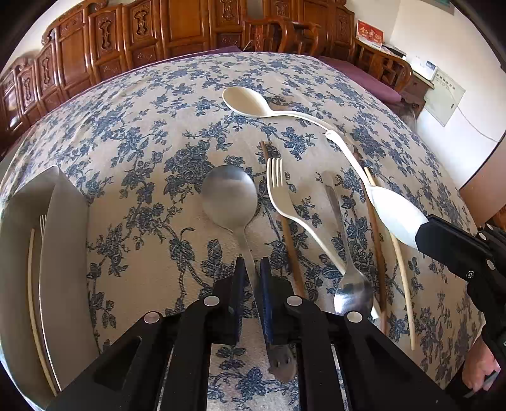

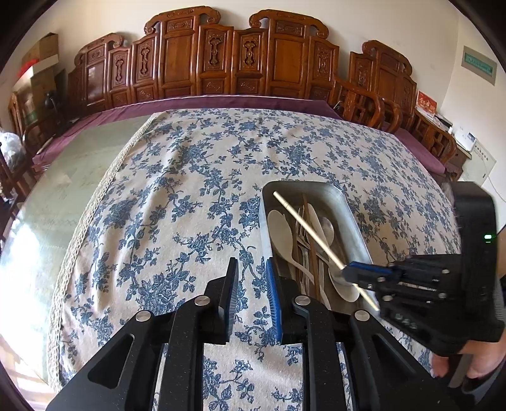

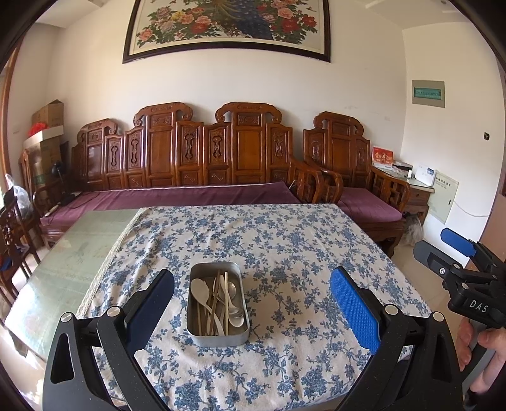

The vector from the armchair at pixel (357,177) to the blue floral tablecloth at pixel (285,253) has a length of 1394 millimetres.
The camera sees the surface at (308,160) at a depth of 1477 millimetres.
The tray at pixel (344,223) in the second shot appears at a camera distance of 258 millimetres.
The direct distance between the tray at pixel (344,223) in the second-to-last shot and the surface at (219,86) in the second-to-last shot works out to 1185 millimetres.
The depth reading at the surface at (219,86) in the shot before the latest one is 1035 millimetres.
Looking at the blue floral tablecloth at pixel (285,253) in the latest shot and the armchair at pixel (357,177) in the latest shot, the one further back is the armchair.
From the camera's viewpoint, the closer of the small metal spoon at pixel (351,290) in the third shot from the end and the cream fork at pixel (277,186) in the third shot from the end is the small metal spoon.
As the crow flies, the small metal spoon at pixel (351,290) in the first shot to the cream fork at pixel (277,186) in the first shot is 102 millimetres.
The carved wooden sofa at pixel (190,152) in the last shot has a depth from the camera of 1407 millimetres.
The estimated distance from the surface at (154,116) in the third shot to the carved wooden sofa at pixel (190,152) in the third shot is 451 millimetres.
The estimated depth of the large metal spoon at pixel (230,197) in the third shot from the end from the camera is 150 millimetres.
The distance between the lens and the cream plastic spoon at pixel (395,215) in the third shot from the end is 90 millimetres.
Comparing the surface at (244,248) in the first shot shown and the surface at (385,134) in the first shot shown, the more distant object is the surface at (385,134) in the first shot shown.
